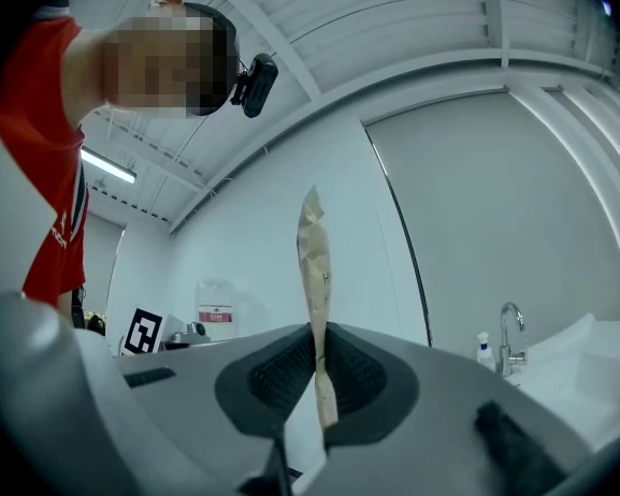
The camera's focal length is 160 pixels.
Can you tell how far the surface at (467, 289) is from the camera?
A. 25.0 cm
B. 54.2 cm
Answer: B
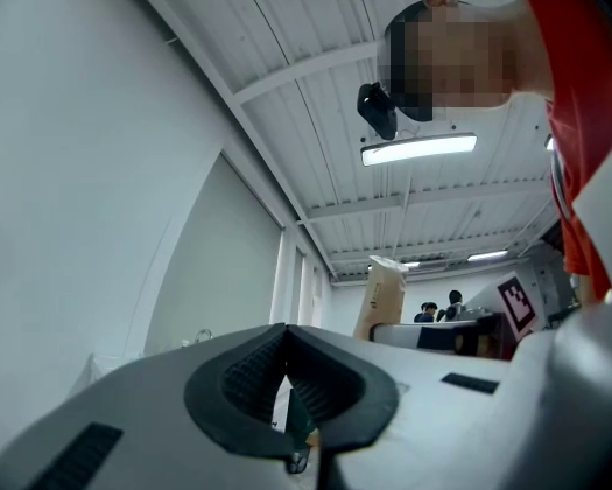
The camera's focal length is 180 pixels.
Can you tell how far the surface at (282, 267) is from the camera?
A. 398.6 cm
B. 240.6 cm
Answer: B
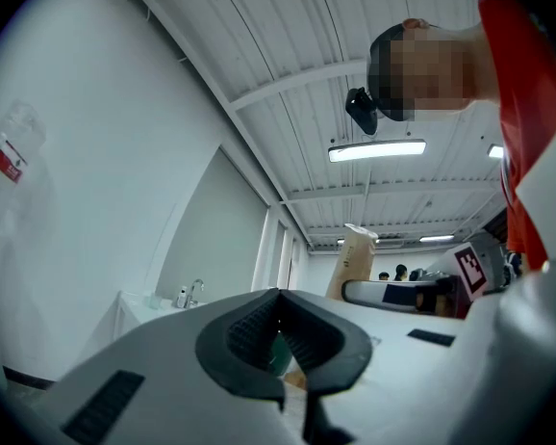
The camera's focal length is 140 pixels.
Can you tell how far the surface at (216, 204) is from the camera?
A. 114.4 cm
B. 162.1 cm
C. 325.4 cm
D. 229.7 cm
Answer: B
